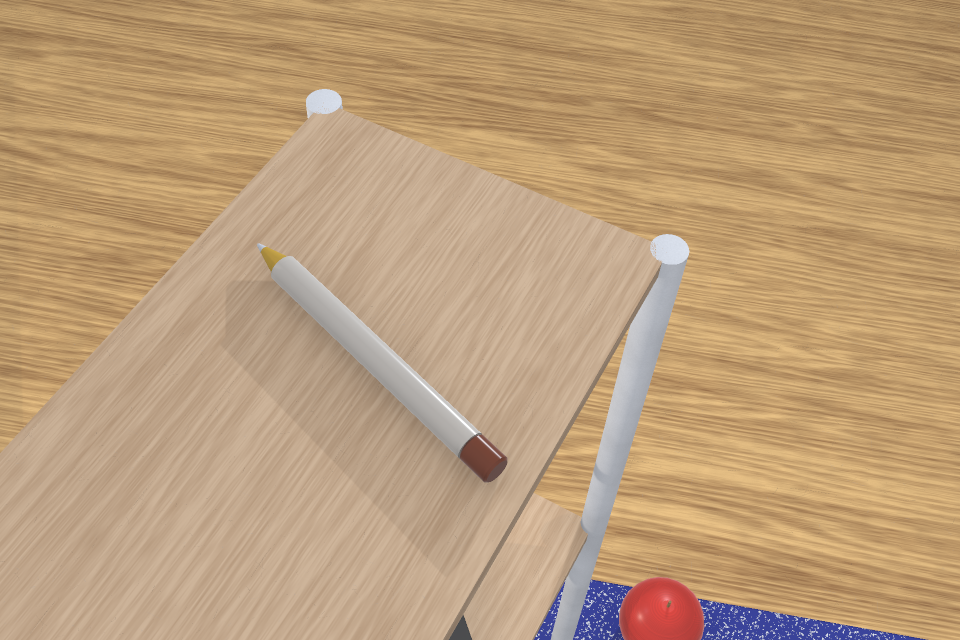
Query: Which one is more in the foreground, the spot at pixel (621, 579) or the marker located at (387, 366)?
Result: the marker located at (387, 366)
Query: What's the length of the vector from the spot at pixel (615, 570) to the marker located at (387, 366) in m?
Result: around 1.46m
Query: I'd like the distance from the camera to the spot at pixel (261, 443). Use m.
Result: around 0.42m
